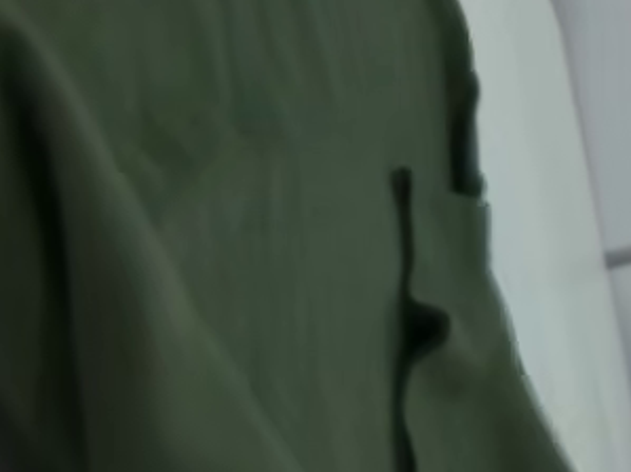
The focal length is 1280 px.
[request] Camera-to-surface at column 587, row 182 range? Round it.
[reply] 97 centimeters
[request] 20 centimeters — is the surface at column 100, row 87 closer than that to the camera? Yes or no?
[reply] no
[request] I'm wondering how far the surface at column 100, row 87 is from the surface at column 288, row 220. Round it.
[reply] 10 centimeters
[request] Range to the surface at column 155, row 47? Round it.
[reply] 36 centimeters
